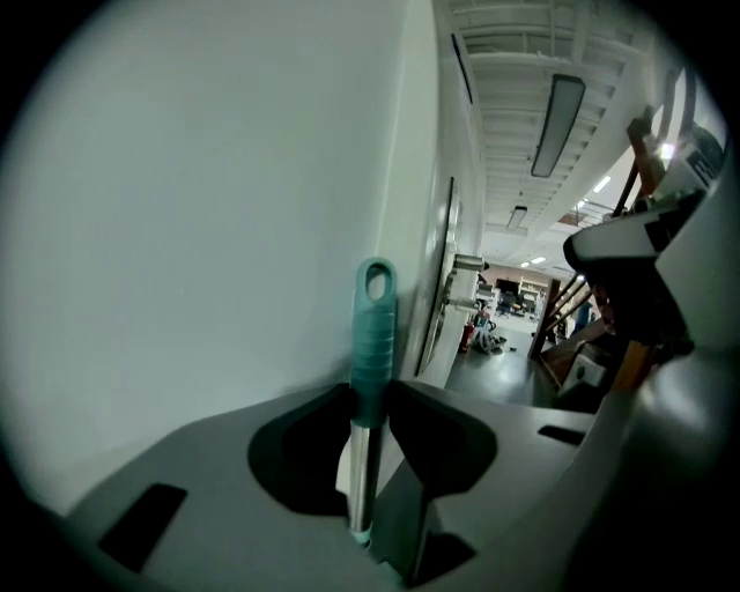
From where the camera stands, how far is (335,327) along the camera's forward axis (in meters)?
0.10

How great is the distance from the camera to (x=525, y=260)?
16.681 ft

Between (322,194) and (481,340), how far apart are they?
118.21 inches

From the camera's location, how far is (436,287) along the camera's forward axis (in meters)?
0.26

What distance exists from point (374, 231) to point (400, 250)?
0.063 ft

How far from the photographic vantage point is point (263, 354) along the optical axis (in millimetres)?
62

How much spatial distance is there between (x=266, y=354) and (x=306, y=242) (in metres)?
0.05

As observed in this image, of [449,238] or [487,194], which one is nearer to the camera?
[449,238]

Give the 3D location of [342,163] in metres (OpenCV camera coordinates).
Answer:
(-0.013, -0.061, 0.069)

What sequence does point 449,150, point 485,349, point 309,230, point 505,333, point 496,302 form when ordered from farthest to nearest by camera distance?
point 496,302
point 505,333
point 485,349
point 449,150
point 309,230

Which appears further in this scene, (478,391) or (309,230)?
(478,391)

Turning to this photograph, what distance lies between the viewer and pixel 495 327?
3379 millimetres

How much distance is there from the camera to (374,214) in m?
0.10

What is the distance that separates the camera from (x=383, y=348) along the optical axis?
3.82 inches

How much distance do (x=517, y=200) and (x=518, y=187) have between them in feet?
1.46

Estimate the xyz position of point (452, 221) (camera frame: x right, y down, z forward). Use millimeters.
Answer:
(125, -114, 240)

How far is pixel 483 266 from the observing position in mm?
237

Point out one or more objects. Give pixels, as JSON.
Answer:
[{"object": "white wall", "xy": [208, 208]}]
